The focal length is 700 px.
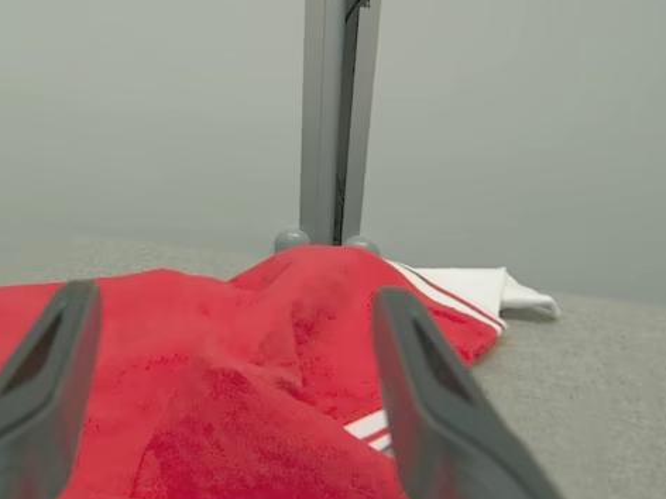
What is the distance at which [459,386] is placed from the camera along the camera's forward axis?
89mm

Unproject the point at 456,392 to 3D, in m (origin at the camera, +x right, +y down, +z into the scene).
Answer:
(0.015, 0.018, 0.088)

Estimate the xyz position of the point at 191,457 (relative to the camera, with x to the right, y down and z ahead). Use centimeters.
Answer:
(-4.7, 6.9, 22.3)

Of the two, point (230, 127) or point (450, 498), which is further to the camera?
point (230, 127)

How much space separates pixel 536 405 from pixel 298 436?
0.14 metres

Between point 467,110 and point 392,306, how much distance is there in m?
0.58

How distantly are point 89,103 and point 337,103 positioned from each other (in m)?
0.26

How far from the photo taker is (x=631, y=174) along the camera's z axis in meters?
0.65

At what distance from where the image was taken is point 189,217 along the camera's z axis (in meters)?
0.74

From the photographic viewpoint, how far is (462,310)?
35.7cm

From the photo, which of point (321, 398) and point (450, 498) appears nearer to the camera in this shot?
point (450, 498)

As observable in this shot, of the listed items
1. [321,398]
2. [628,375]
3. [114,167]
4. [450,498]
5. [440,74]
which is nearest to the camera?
[450,498]

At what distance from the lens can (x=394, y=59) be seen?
0.64 metres

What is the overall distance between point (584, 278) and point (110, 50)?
1.698 feet

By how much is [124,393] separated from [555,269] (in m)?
0.52

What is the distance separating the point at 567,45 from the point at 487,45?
2.55 inches

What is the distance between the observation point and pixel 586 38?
607 millimetres

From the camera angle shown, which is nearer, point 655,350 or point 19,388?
point 19,388

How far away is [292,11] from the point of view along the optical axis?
63.9 centimetres

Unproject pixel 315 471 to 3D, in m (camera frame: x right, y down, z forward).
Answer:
(-0.006, 0.068, 0.212)

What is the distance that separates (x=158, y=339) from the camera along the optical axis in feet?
1.00

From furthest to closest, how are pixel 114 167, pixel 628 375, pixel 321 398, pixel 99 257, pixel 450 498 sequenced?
pixel 114 167, pixel 99 257, pixel 628 375, pixel 321 398, pixel 450 498

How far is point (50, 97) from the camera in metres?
0.71
